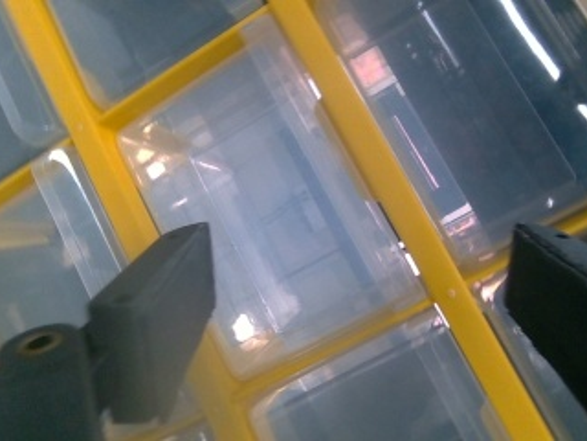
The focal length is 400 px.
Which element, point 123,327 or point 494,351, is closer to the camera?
point 123,327

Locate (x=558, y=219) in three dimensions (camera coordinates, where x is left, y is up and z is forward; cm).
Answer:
(-8.8, 0.0, 12.5)

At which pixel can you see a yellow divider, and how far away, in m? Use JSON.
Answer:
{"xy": [369, 160], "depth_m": 0.137}

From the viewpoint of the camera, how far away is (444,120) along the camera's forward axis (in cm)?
20.2

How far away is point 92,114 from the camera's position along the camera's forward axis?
16.6 cm

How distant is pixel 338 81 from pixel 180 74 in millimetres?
63

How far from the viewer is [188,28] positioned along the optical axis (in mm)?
161

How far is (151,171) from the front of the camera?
0.17 m

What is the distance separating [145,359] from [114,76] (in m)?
0.14

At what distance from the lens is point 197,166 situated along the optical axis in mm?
163

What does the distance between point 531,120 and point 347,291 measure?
0.13 m

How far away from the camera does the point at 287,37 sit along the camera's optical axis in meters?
0.15

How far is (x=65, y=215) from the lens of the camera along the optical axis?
0.537 feet

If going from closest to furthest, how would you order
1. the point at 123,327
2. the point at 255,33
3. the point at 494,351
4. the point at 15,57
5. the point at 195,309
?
the point at 123,327, the point at 195,309, the point at 494,351, the point at 255,33, the point at 15,57

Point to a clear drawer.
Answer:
(277,212)

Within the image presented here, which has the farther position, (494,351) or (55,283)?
(55,283)

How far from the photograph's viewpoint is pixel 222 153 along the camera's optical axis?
0.526ft

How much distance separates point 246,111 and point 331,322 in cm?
8.7

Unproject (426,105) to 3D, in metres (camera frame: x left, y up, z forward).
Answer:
(-0.070, 0.060, 0.205)
